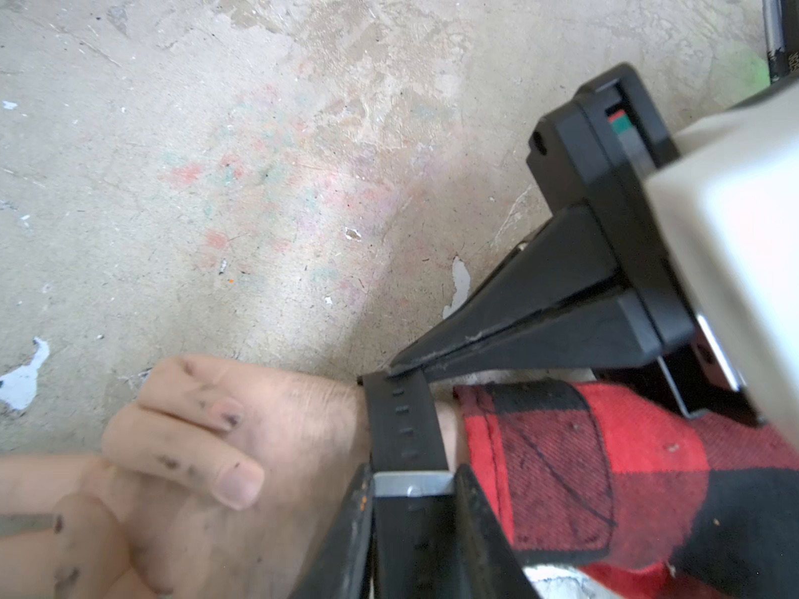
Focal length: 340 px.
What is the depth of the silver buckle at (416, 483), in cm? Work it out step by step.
Real span ~ 2.1 cm
Edge pixels: (373, 484), (452, 483)
Span in the image = sqrt((452 - 373)**2 + (484 - 483)**2) = 79 px
Distance from the camera = focal length * real span / span in the image = 340 * 2.1 / 79 = 9.0 cm
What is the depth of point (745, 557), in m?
0.099
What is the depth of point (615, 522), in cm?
9.8
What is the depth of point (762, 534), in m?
0.099
